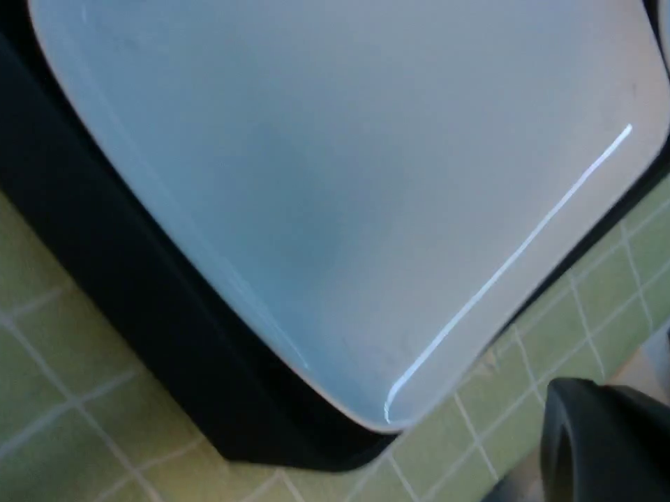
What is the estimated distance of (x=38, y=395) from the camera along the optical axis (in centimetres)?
22.8

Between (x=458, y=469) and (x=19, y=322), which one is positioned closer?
(x=19, y=322)

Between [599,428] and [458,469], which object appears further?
[458,469]

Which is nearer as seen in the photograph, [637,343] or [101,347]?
[101,347]

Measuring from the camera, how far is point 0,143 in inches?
7.64

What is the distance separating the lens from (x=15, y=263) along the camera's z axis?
0.706 ft

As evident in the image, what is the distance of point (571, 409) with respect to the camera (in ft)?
0.330

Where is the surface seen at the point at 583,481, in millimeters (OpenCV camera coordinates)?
(34, 31, 85)

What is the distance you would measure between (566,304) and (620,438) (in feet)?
0.941

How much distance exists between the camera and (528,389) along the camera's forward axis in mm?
363

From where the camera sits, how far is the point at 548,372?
1.209 feet

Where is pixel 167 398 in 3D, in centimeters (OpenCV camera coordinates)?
(-6.6, 5.8, 25.2)

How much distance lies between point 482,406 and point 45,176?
0.249 m

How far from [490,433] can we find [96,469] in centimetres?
21.1

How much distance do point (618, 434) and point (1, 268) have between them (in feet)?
0.642

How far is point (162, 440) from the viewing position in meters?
0.255

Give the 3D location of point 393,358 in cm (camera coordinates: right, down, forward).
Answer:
(2.7, 5.0, 29.4)

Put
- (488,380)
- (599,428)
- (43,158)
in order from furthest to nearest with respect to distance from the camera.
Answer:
(488,380) → (43,158) → (599,428)

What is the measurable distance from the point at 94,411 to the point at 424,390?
149 millimetres

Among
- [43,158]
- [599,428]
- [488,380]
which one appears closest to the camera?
[599,428]

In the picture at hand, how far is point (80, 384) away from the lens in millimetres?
234

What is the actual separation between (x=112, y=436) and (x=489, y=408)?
0.201 m

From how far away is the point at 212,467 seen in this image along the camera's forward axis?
0.268 meters
